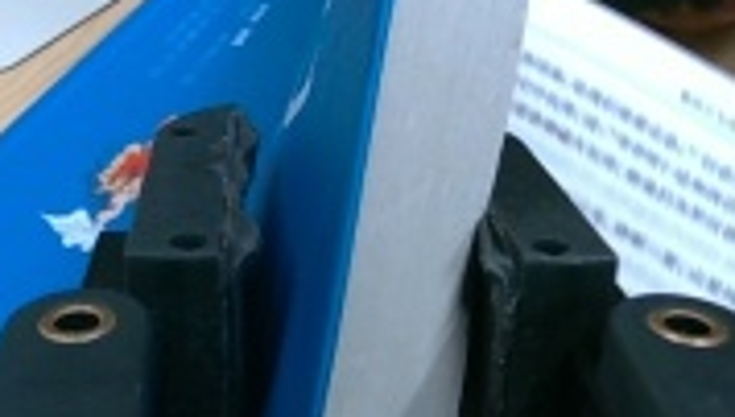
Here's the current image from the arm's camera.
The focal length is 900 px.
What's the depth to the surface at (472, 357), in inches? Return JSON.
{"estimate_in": 3.5}
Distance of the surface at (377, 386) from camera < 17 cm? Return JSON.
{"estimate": true}
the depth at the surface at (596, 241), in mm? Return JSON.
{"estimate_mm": 84}
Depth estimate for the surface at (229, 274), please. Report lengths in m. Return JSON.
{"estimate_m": 0.082}
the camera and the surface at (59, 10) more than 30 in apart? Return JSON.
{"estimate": false}
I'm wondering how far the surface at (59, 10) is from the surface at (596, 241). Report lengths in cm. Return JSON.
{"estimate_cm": 30.4}
